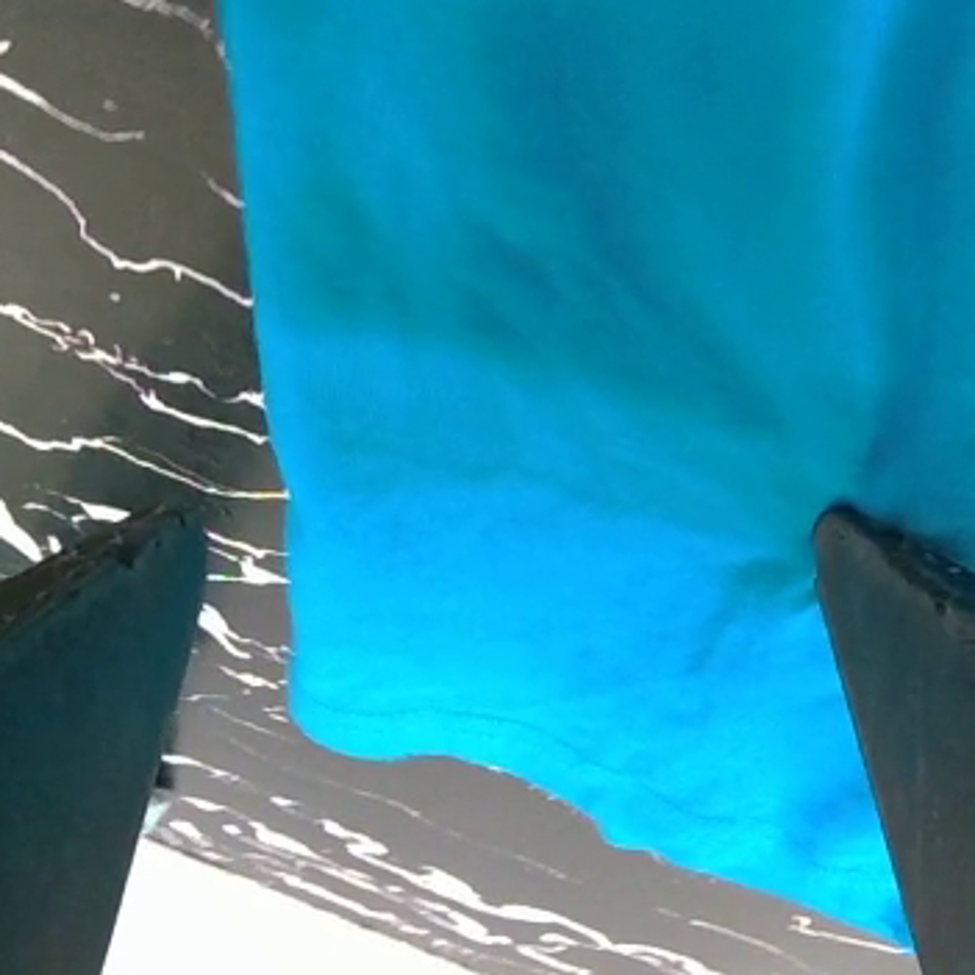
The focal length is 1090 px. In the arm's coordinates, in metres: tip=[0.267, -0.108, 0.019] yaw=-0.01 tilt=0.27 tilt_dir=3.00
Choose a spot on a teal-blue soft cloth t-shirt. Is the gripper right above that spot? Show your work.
Teal-blue soft cloth t-shirt: pixel (776, 115)
Where the gripper would land: (534, 475)
Gap right in the picture ~ 0.023 m
Gap up in the picture ~ 0.062 m
Picture right, in the arm's axes = (cos(yaw), sin(yaw)) = (cos(-0.01), sin(-0.01)) = (1.000, -0.010)
Picture up, in the arm's axes = (-sin(yaw), cos(yaw)) = (0.010, 1.000)
Move = gap right * picture right + gap up * picture up = 0.023 * (1.000, -0.010) + 0.062 * (0.010, 1.000) = (0.024, 0.062) m
Target = tip + move = (0.267, -0.108) + (0.024, 0.062) = (0.291, -0.046) m
Length of the move = sqrt(0.024**2 + 0.062**2) = 0.066 m
Lined up (within 0.02 m)? 0.066 >= 0.02, so no
